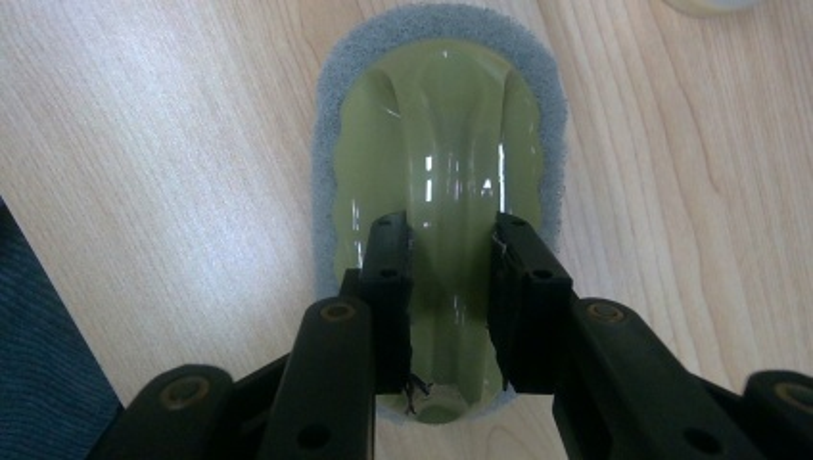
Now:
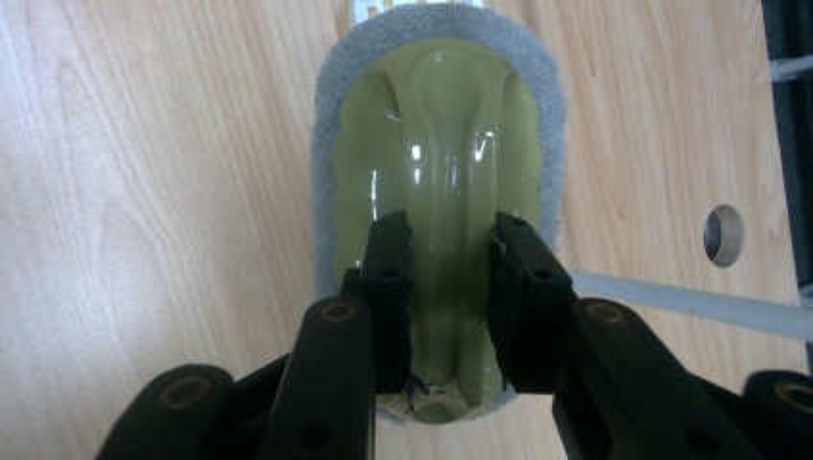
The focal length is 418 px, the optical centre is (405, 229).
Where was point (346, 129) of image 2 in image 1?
moved
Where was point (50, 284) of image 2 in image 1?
[255, 45]
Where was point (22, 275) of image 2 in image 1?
[226, 34]
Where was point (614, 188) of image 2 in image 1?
out of view
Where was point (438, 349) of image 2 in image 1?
moved
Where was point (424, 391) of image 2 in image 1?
moved
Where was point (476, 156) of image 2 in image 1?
moved
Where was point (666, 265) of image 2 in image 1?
out of view
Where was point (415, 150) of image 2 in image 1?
moved
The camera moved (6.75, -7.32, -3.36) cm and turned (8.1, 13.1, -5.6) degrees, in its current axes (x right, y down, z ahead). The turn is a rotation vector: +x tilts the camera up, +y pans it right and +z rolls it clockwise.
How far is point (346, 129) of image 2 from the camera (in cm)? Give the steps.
Match in image 1: it moved, so can't triangulate
Depth ~ 10.4 cm
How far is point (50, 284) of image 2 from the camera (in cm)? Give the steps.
Match in image 1: (255, 45)
Lens distortion: small
Corrected for the turn = (255, 45) rotated by (-8.1, -13.1, 5.6) degrees = (166, 77)
Disparity in y = 77 - 284 = -207 px
Pixels from centre = 77 - 229 = -152 px
Depth = (focal length * move down - pixels from centre * move ahead) / disparity = (418 * (-7.32) - (-152) * (-3.36)) / (-207) = (-3059.76 - 510.72) / (-207) = -3570.48 / (-207) = 17.2 cm
